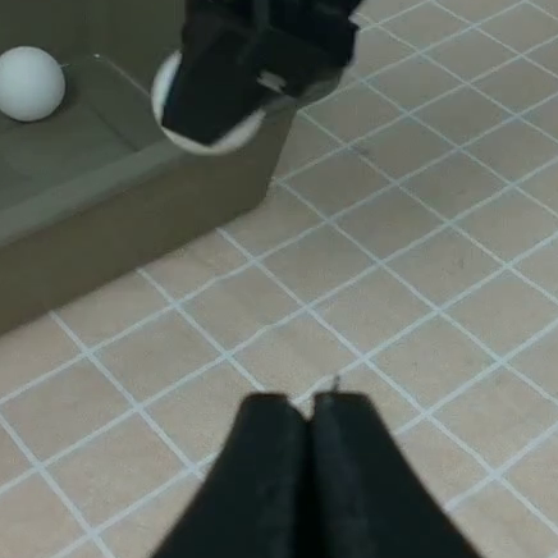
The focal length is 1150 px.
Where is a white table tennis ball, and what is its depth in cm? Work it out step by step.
Position in the image: (28, 78)
Endpoints: (26, 46), (26, 120)
Size in pixels = 120 - 46 = 74 px
True size: about 4.0 cm
Distance from the camera = focal length * true size / size in pixels = 1150 * 4.0 / 74 = 62.2 cm
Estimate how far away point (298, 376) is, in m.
0.520
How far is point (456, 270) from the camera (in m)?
0.580
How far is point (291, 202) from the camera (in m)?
0.614
